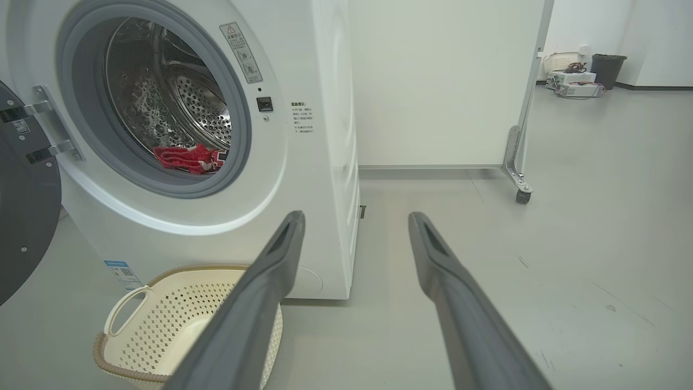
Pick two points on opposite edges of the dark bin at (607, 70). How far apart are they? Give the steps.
Physical span ≈ 22.6 cm
Edges: (591, 63), (618, 75)
Apparent span = √((618 - 591)² + (75 - 63)²) = 30 px
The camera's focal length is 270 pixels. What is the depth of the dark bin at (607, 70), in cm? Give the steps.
Distance from the camera = focal length · physical span / apparent span = 270 · 22.6 / 30 = 203.4 cm
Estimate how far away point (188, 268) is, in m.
0.549
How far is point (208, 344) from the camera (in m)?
0.061
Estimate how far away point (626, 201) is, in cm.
86.6
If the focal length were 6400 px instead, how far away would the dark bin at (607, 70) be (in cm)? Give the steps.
Distance from the camera = focal length · physical span / apparent span = 6400 · 22.6 / 30 = 4821.3 cm
